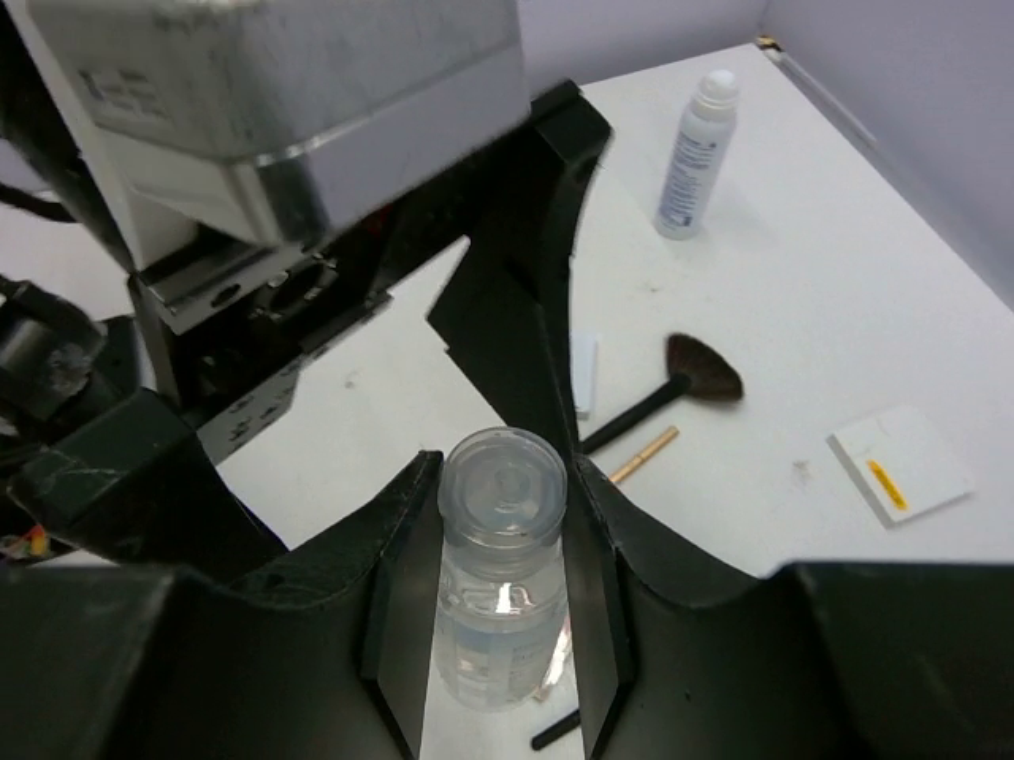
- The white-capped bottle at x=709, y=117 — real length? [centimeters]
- About 15.2 centimetres.
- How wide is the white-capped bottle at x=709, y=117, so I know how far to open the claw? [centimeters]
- It measures about 3.9 centimetres.
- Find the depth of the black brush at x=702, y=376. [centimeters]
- It's about 49.3 centimetres away.
